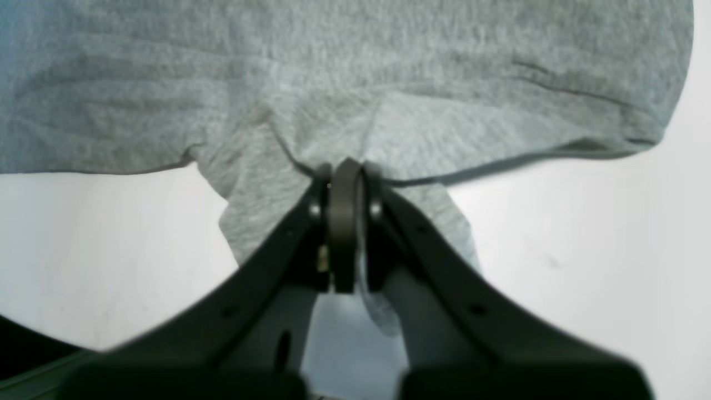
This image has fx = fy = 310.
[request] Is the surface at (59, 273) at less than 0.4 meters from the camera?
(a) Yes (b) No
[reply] a
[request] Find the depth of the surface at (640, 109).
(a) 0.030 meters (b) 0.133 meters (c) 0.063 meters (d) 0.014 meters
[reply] b
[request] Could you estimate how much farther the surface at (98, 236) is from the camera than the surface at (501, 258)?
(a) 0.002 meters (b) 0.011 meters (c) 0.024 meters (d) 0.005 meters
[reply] c
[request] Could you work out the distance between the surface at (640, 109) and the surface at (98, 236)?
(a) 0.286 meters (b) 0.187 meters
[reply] a
